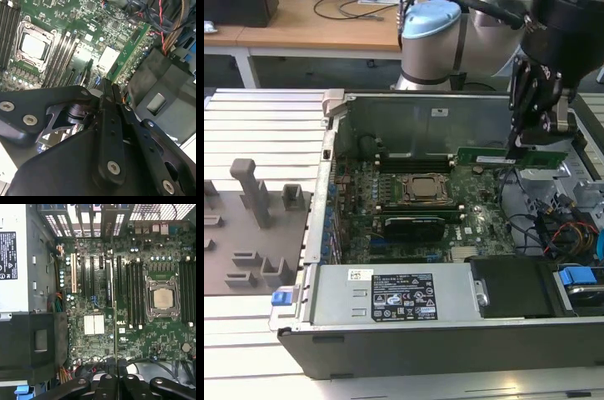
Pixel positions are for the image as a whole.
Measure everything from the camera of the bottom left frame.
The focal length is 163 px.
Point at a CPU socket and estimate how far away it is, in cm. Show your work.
Location: (163, 299)
Endpoints: (162, 280), (163, 317)
Size in pixels = √((163 - 162)² + (317 - 280)²) = 37 px
True size ≈ 8.3 cm
Distance = focal length × true size / size in pixels = 163 × 8.3 / 37 = 36.6 cm
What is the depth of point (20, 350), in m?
0.211
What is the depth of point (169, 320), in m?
0.371
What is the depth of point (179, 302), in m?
0.368
